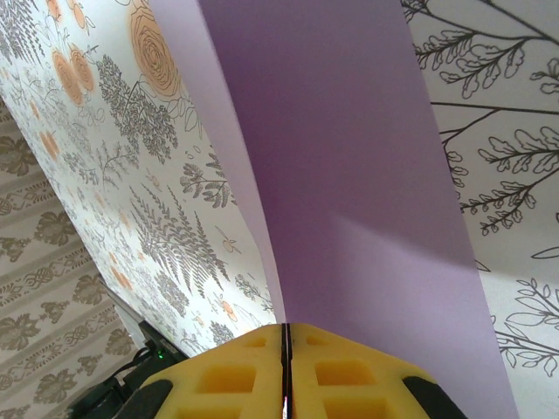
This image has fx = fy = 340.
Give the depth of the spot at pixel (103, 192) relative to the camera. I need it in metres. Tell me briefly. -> The z-distance from the camera to the spot at pixel (103, 192) is 0.337 metres.
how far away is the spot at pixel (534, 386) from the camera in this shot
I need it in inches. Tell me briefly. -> The distance between the lens and the spot at pixel (534, 386) is 3.8 inches.
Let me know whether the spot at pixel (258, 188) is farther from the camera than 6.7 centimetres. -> yes
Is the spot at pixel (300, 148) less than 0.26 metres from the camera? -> yes
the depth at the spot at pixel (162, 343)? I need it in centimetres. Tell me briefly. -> Looking through the camera, the spot at pixel (162, 343) is about 46.9 centimetres away.
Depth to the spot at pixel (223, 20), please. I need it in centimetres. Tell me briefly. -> Measured from the camera, the spot at pixel (223, 20) is 11.3 centimetres away.
